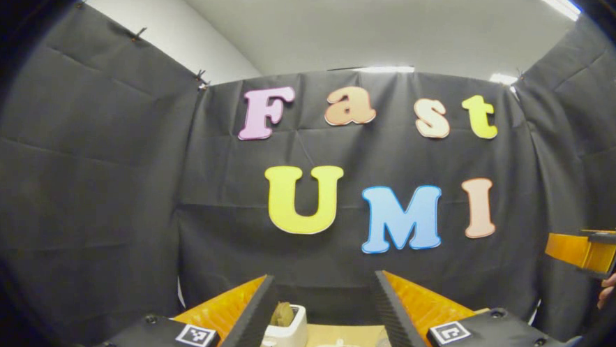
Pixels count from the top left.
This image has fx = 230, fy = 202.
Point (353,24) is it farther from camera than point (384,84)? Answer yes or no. Yes.
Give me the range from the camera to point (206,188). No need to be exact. 107 cm.
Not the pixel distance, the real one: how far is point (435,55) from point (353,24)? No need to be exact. 111 cm.
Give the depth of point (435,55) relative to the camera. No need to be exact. 206 cm.
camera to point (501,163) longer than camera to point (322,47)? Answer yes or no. No.
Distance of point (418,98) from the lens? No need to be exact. 101 cm.
